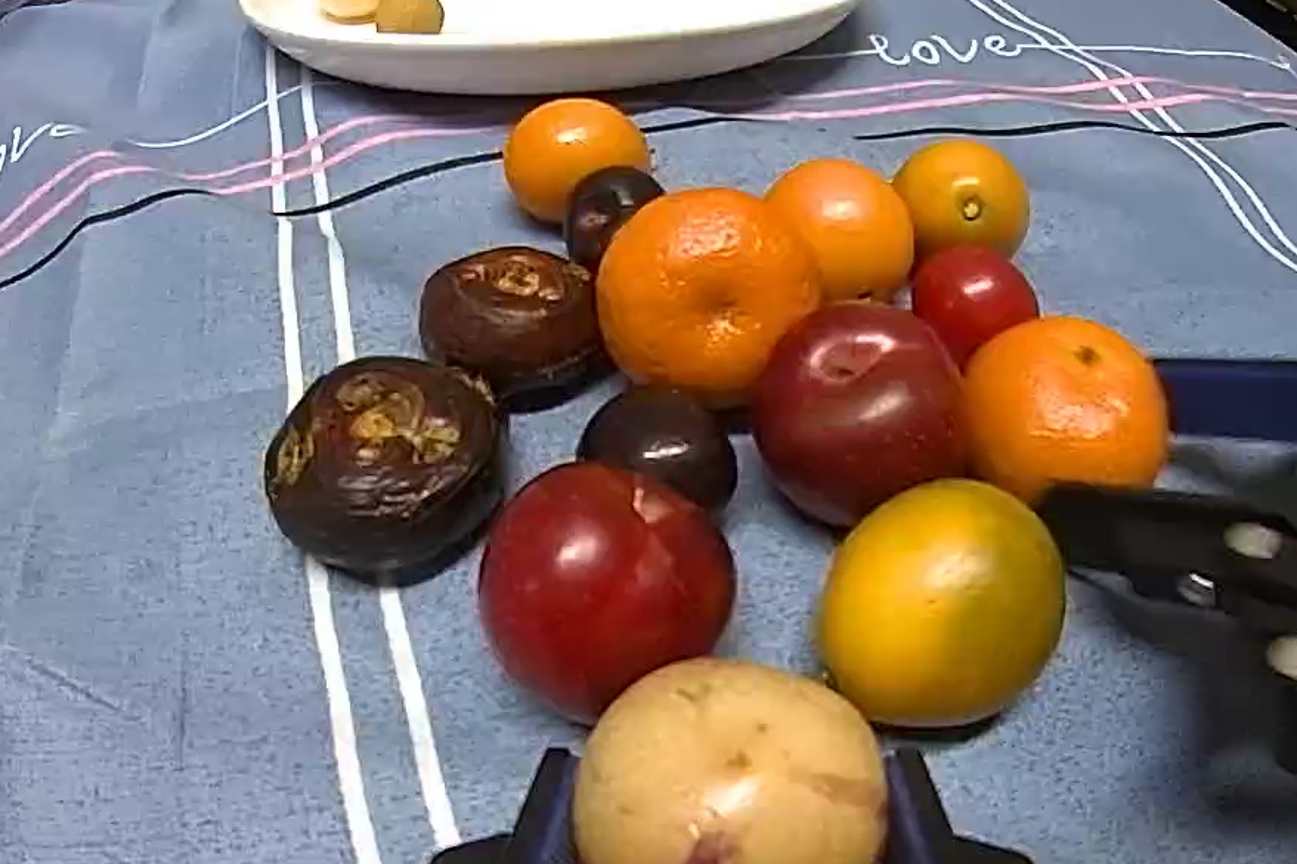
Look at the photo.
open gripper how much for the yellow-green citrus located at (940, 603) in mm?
39 mm

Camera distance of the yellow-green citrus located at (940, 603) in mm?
128 mm

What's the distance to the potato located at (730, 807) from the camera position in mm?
99 mm

